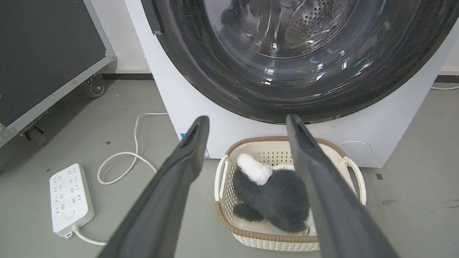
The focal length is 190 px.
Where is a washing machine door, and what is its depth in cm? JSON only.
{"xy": [199, 71], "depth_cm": 38.4}
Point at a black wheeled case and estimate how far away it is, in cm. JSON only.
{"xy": [40, 31], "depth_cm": 69.4}
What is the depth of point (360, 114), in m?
0.443
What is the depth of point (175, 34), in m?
0.350
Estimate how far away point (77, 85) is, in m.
0.859
